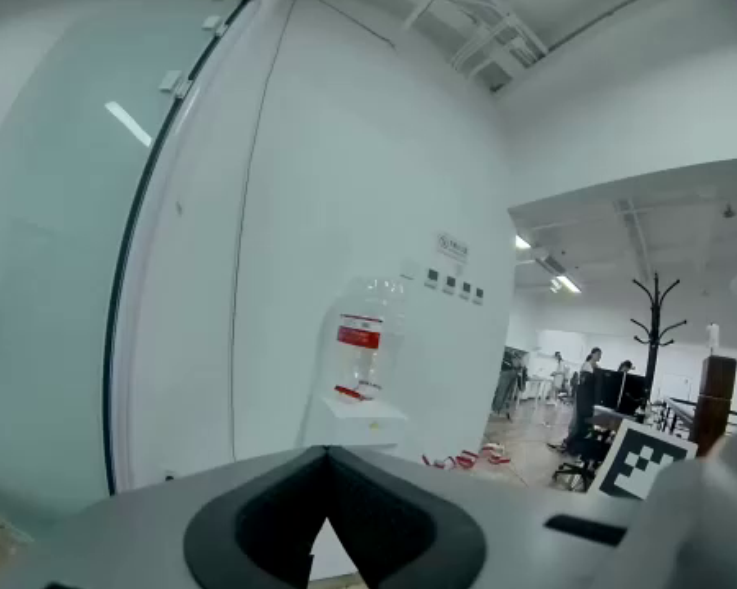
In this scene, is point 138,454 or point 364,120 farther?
point 364,120

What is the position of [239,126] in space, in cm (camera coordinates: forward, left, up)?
(85.2, 49.5, 71.5)

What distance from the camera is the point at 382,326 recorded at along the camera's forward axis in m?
0.82

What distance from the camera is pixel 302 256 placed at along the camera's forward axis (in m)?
0.95

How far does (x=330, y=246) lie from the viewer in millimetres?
1013

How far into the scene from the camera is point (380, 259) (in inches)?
44.59

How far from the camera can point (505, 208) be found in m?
1.70

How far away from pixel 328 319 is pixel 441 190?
3.178 feet

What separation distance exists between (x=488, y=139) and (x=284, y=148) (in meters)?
1.55

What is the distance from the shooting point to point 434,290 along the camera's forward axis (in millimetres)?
1288

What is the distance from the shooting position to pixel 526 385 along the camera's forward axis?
14.700ft

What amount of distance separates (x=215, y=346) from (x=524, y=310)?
5.20m

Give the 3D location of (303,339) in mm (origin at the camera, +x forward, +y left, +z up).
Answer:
(933, 252, -175)

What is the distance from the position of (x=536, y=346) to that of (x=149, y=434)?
595.1 centimetres

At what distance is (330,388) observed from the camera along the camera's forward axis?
96.9 centimetres

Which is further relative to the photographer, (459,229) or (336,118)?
(459,229)

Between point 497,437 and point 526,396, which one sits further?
point 526,396

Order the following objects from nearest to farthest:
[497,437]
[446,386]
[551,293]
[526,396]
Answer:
[446,386] → [497,437] → [526,396] → [551,293]

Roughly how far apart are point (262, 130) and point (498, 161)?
64.95 inches

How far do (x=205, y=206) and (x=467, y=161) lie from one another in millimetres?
1528

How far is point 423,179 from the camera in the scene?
4.271 ft

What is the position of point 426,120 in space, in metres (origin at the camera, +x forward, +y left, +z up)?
(1.373, -0.373, 1.049)

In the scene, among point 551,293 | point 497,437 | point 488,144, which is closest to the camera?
point 488,144
